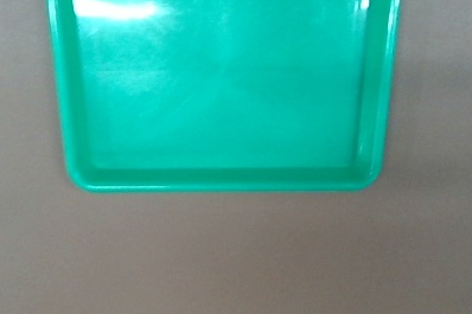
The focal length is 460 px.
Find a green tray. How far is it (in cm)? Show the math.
Location: (223, 56)
Edges: (55, 59), (393, 59)
Apparent size = 393 - 55 = 338 px
True size ≈ 33.7 cm
Distance from the camera = focal length × true size / apparent size = 460 × 33.7 / 338 = 45.9 cm
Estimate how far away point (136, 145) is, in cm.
50.6
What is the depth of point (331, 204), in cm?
53.5
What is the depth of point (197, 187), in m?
0.504
